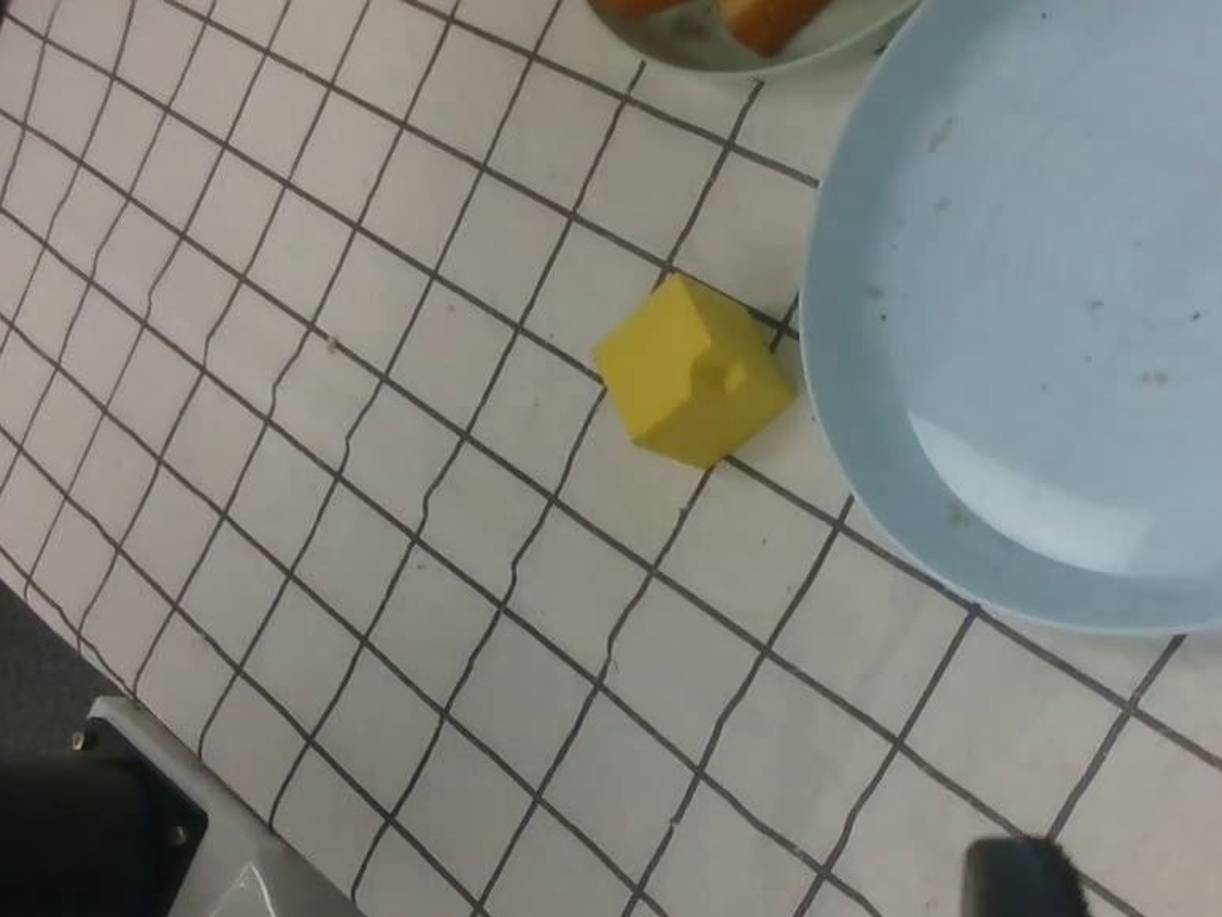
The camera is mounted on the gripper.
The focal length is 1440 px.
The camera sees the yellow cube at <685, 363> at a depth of 38.3 cm.
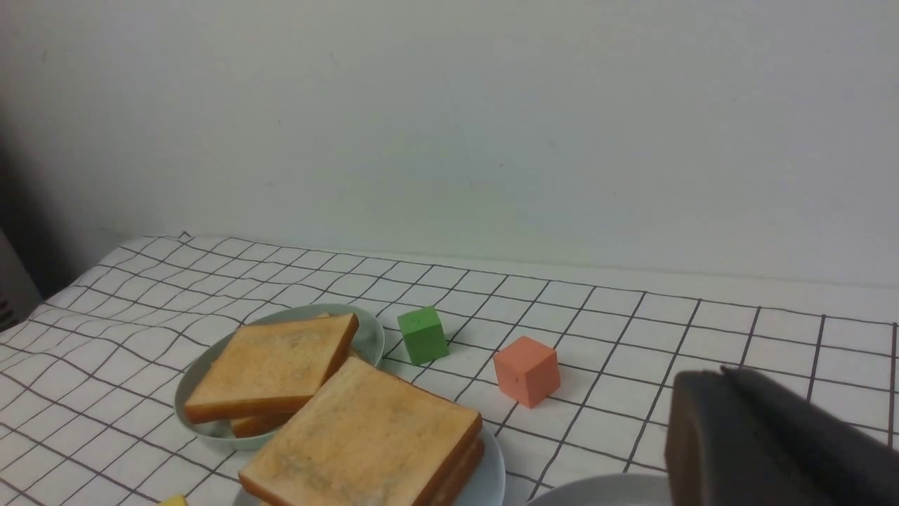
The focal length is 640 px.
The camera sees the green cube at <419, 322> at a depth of 55.6 cm.
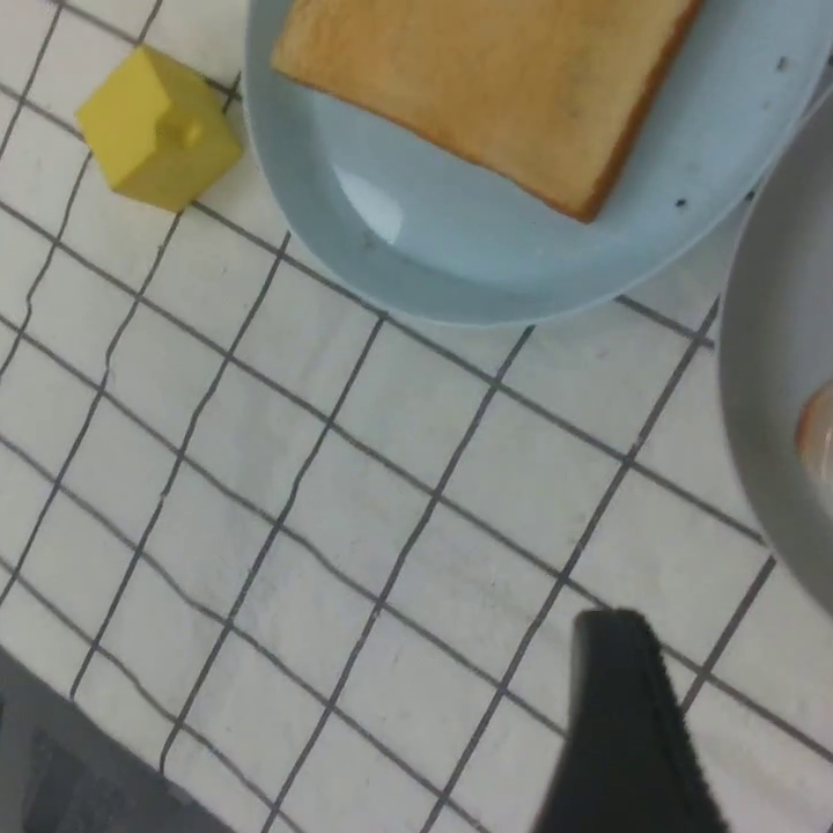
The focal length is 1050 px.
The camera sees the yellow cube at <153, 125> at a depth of 35.0 cm.
